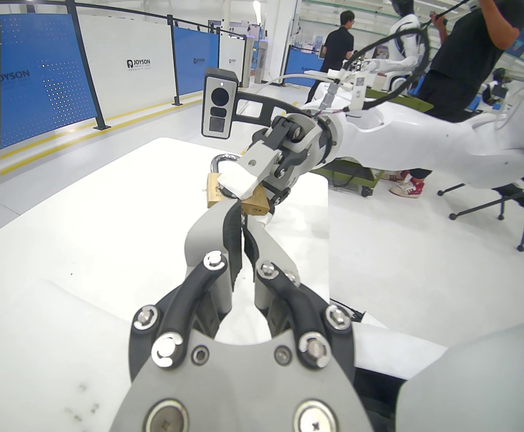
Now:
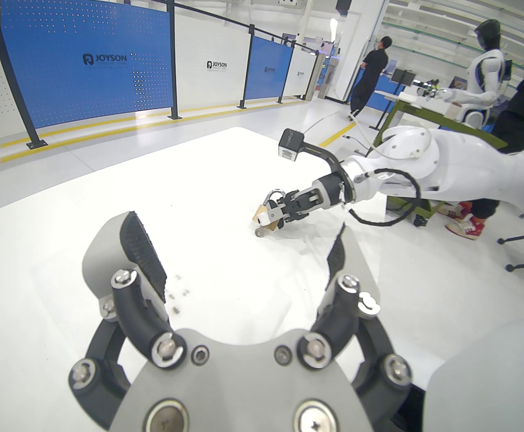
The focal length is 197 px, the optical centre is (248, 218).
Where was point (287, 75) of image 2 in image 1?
[218, 64]
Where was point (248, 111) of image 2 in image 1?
[186, 107]
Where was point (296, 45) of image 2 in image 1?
[222, 31]
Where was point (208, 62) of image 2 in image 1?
[128, 61]
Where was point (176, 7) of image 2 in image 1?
[79, 7]
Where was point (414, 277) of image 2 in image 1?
[370, 246]
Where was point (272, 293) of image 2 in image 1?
hidden
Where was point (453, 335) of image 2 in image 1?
[414, 293]
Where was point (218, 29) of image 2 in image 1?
[133, 24]
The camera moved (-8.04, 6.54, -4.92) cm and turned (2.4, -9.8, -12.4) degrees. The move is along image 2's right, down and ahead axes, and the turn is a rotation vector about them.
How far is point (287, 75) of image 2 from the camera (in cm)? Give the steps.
Same point in image 1: (218, 64)
Lens distortion: too large to triangulate
Depth ≈ 393.9 cm
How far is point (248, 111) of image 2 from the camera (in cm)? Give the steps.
Same point in image 1: (186, 107)
Lens distortion: small
With the camera's turn undone = (186, 107) rotated by (-2.4, 9.8, 12.4) degrees = (245, 114)
Shift in x = 245 - 248 = -3 px, too small to triangulate
Depth ≈ 330.2 cm
